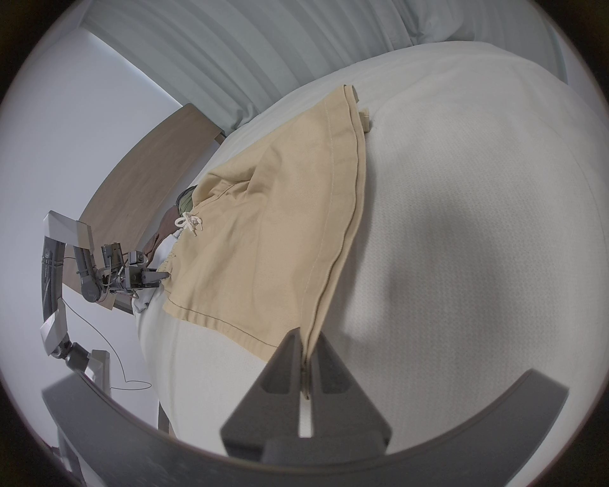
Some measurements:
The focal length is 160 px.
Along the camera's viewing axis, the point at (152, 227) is 76 cm out.
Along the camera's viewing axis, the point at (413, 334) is 7 cm out.
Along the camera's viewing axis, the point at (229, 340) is 13 cm out.
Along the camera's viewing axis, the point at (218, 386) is 12 cm out.
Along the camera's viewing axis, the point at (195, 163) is 99 cm out.
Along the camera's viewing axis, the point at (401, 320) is 7 cm out.
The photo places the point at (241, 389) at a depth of 10 cm.
